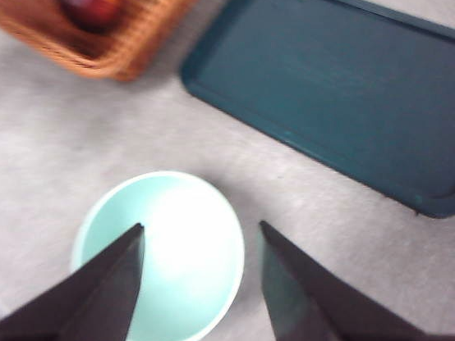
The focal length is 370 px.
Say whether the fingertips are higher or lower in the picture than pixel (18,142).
The fingertips are lower in the picture.
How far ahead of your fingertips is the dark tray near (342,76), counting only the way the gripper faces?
The dark tray near (342,76) is 22.5 centimetres ahead.
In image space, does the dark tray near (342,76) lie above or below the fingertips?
In the image, the dark tray near (342,76) is above the fingertips.
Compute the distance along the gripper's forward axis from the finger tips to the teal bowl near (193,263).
Approximately 14.0 centimetres.
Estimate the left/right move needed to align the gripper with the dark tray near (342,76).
12.7 centimetres to the right to line up with the dark tray near (342,76).
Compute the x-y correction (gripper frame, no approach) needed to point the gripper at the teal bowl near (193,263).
In the tool frame, pointing the fingers straight at the teal bowl near (193,263) calls for a shift of 0.5 centimetres to the left and 12.5 centimetres down.
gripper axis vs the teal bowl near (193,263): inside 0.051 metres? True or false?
False.
